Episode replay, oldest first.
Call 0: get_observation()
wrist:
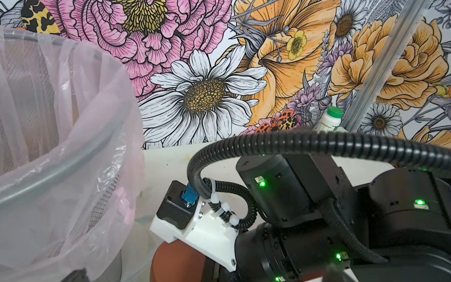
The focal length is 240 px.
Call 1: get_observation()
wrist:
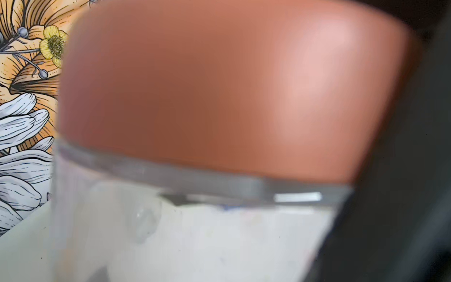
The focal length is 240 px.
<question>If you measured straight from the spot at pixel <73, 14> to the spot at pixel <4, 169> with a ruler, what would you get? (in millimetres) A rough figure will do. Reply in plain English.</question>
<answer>Close to 279 mm.</answer>
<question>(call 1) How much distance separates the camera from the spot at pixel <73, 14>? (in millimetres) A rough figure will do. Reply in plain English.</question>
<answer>I'd estimate 426 mm.</answer>
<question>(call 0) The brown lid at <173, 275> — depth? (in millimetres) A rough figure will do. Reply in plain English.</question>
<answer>About 256 mm from the camera.</answer>
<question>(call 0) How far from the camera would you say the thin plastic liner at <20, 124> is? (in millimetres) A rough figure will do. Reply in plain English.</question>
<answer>Somewhere near 223 mm.</answer>
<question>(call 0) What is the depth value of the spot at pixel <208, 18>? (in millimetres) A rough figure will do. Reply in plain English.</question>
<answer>Somewhere near 485 mm.</answer>
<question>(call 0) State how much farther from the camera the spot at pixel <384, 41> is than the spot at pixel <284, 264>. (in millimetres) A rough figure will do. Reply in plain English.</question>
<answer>Depth difference is 536 mm.</answer>
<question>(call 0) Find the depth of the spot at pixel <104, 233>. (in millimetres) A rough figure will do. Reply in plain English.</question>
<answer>The depth is 176 mm.</answer>
